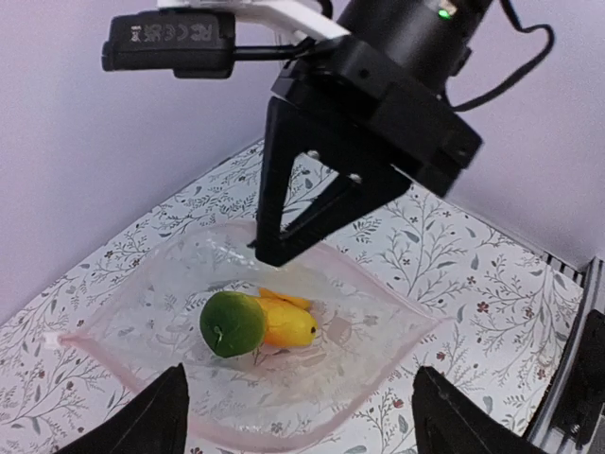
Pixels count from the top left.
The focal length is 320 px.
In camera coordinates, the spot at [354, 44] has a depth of 84 mm.
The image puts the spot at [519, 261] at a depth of 426 mm.
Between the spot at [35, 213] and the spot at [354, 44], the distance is 591 mm.
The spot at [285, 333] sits 359 mm from the camera.
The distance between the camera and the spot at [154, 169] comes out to 584 mm.
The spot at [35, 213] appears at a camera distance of 432 mm.
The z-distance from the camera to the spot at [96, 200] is 518 mm.
